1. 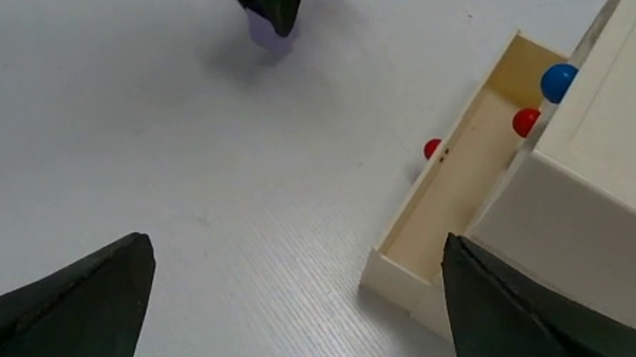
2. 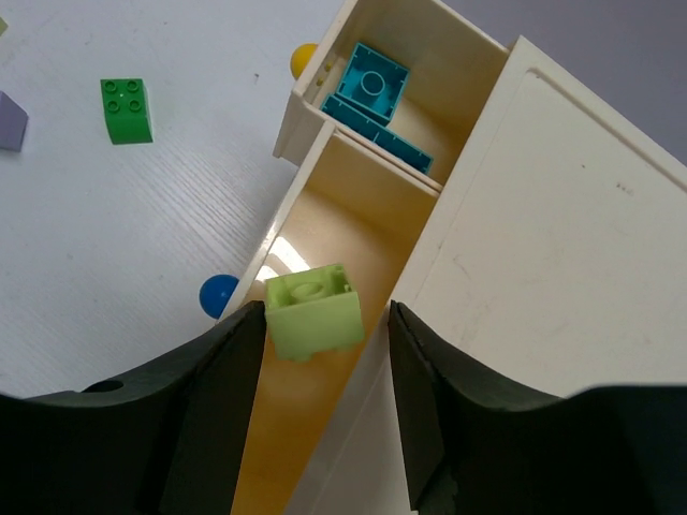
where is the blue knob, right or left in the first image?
right

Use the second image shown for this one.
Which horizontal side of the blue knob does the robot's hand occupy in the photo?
right

